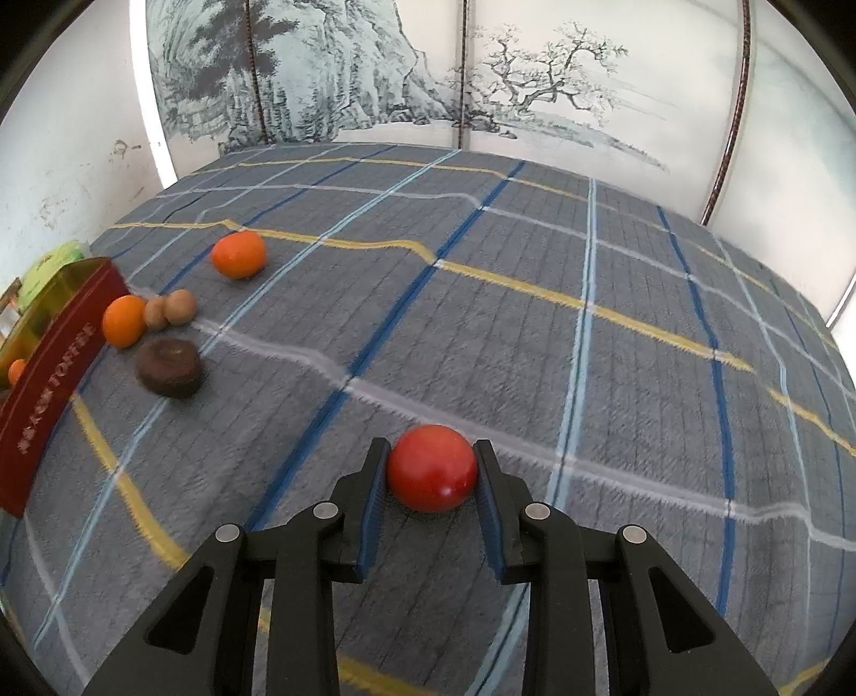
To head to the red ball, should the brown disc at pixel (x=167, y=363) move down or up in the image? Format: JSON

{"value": "down"}

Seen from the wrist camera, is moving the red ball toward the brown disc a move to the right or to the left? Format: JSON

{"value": "left"}

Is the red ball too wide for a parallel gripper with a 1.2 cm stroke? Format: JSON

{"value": true}

